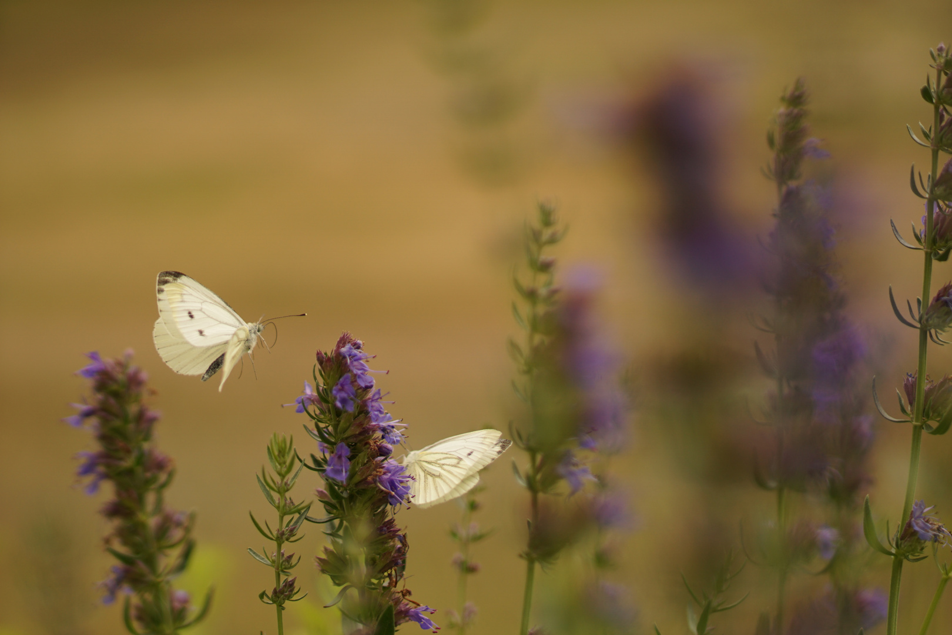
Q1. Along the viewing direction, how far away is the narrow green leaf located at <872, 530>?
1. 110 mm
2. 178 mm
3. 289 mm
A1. 3

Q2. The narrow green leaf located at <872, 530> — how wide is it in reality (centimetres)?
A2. 0.3 cm.

